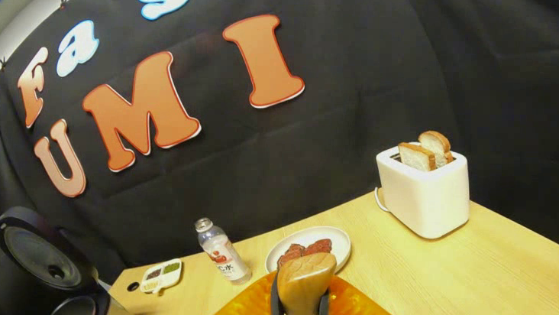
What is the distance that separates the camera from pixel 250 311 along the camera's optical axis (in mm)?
89

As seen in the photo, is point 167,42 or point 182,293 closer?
point 182,293

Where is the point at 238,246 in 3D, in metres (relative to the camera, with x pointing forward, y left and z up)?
(0.660, 0.122, -0.290)

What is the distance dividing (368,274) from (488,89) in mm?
650

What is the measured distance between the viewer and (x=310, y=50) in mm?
606

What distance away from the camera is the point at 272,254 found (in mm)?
521

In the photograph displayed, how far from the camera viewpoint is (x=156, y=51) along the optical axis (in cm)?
58.5

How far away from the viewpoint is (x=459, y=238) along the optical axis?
0.330m

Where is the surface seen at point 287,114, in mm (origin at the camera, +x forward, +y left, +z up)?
(642, -20, 130)

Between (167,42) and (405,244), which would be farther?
(167,42)

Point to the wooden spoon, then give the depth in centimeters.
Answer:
(303, 291), 9.9 centimeters

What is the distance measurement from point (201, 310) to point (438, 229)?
0.511m

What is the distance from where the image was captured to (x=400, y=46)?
1.987 feet

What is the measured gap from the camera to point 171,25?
1.867 ft

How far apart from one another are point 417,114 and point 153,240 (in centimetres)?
97.8

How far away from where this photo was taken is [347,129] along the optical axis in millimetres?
654

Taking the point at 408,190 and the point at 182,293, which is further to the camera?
the point at 182,293

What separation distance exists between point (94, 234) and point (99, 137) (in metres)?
0.456
